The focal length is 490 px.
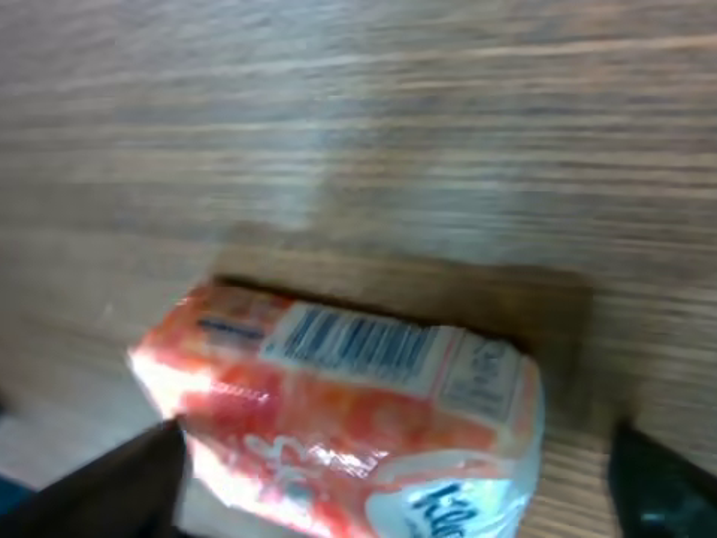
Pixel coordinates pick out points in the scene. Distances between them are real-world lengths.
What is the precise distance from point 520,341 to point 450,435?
0.024 meters

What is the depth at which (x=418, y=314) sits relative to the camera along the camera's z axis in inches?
3.68

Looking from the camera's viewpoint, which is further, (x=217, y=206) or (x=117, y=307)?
(x=117, y=307)

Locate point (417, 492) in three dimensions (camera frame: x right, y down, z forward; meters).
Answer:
(0.010, 0.036, 0.077)

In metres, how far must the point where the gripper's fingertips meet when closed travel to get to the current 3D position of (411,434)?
0.022

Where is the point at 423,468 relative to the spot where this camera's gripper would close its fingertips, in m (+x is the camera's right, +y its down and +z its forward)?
(0.003, -0.003, -0.020)

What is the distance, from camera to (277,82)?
0.242ft

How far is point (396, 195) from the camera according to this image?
3.06 inches

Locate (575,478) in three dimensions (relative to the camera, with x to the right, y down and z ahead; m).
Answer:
(0.050, 0.048, 0.108)

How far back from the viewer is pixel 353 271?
93 millimetres

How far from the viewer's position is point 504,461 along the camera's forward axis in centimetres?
7.2

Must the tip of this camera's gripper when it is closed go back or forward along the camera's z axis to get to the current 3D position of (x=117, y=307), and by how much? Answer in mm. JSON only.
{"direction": "forward", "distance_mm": 49}

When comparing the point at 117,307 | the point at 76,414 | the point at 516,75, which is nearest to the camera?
the point at 516,75

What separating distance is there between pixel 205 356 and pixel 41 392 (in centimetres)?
18.4

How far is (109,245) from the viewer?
123mm

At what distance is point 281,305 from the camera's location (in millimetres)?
100

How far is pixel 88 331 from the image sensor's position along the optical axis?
0.534 feet

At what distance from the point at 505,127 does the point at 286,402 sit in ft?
0.184

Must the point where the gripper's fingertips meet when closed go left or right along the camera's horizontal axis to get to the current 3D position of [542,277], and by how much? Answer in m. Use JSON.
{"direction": "right", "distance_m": 0.022}

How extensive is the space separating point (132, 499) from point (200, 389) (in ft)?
0.065

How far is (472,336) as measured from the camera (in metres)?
0.087

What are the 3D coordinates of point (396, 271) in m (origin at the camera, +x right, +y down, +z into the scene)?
(0.007, 0.000, 0.089)

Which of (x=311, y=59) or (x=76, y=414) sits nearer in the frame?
(x=311, y=59)

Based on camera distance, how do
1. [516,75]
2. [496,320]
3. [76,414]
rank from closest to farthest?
[516,75]
[496,320]
[76,414]

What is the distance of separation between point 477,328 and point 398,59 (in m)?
0.050

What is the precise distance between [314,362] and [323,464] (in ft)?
0.056

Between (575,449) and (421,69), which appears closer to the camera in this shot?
(421,69)
